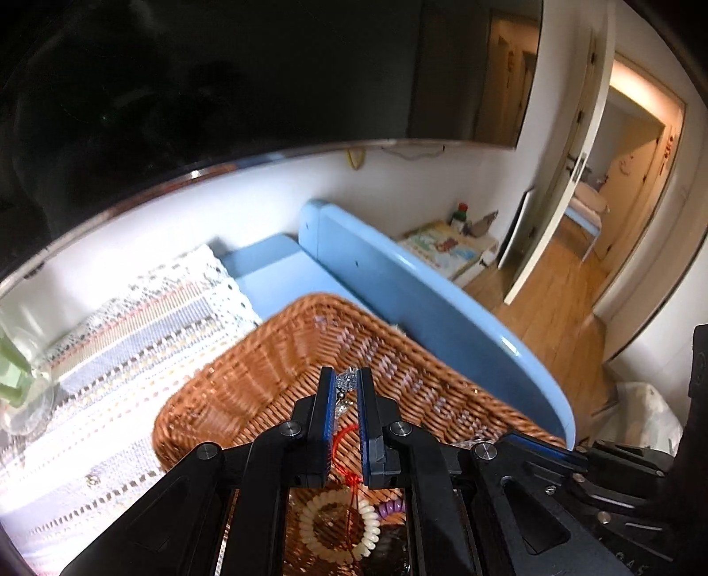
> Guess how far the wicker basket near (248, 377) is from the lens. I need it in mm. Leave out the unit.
193
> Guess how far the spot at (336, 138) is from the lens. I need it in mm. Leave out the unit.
227
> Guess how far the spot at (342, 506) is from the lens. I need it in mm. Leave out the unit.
147
